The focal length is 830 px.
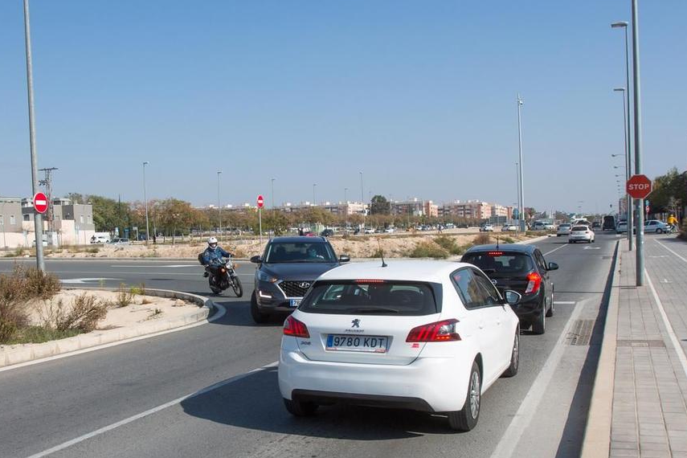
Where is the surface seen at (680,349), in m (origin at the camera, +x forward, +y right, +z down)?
(11.35, 4.55, 1.66)

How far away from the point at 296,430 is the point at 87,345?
7.25 meters

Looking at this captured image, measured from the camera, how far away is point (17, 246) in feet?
250

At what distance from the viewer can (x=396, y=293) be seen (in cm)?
757

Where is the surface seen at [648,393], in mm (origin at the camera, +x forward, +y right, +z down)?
(8445, 3082, 1685)

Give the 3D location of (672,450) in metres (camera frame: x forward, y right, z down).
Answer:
(6.28, 2.48, 1.69)

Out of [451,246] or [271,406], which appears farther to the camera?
[451,246]

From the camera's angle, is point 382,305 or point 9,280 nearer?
point 382,305

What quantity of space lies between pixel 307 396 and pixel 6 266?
3767 cm

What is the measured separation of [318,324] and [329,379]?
1.68 feet

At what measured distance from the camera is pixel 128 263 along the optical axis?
150ft

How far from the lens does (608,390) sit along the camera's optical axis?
8.51 metres

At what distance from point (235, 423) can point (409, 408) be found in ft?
5.82

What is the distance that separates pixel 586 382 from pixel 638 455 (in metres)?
3.54

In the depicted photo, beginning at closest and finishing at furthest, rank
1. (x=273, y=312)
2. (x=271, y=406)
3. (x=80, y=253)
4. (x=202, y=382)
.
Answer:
(x=271, y=406) → (x=202, y=382) → (x=273, y=312) → (x=80, y=253)

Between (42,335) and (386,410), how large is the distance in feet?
26.9

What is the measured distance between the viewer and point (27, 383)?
33.8ft

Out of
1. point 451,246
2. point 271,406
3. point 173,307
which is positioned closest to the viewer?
point 271,406

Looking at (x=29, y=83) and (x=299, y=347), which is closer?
(x=299, y=347)

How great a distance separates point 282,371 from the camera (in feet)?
24.9

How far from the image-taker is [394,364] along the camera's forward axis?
279 inches

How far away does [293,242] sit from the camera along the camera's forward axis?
1722 cm

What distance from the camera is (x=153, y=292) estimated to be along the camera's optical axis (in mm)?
24035
